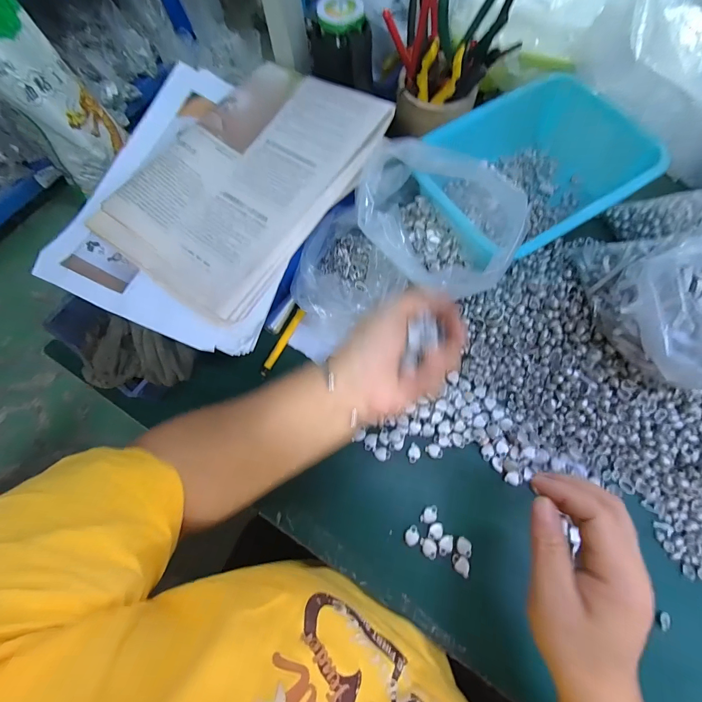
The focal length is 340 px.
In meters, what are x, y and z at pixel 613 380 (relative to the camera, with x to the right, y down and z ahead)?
(0.260, 0.030, 0.340)

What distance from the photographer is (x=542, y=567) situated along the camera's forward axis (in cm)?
21.3

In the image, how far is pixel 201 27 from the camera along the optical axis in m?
1.36

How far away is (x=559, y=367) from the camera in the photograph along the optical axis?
1.153 feet

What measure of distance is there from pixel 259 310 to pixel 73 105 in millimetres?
1305

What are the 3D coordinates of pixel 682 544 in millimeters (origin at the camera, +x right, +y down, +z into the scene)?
(307, 179, 318)

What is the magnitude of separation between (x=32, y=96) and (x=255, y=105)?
113.8cm

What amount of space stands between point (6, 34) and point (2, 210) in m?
0.69

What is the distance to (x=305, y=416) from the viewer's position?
24.4cm

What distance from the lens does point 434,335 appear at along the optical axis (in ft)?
0.82

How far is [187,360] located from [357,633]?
0.26 meters

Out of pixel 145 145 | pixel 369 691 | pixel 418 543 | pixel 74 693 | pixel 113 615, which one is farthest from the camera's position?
pixel 145 145

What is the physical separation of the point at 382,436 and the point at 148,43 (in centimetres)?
179.1

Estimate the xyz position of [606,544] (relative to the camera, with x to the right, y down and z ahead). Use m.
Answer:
(0.150, 0.114, 0.201)

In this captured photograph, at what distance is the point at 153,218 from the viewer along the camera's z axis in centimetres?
34.3

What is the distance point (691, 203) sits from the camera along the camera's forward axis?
38.3cm

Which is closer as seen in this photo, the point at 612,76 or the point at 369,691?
the point at 369,691

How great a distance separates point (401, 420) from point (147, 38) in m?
1.79

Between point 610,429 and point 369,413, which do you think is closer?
point 369,413

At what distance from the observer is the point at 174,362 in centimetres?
33.2

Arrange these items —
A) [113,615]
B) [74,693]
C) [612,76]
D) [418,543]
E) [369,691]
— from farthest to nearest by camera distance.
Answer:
[612,76]
[418,543]
[369,691]
[113,615]
[74,693]

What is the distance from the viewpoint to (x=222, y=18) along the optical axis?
135.1 cm
